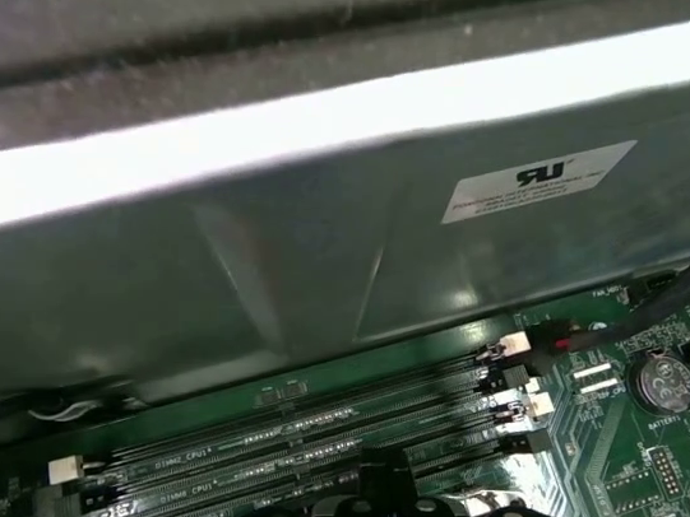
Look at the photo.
In this image, the depth of the spot at pixel (624,371) is roughly 18.0 centimeters.
Looking at the spot at pixel (422,311) and the spot at pixel (306,38), the one further back is the spot at pixel (422,311).
From the viewpoint of this photo, the spot at pixel (552,161) is 7.7 centimeters away.
Between the spot at pixel (412,350) and the spot at pixel (574,190), the one that comes first in depth is the spot at pixel (574,190).
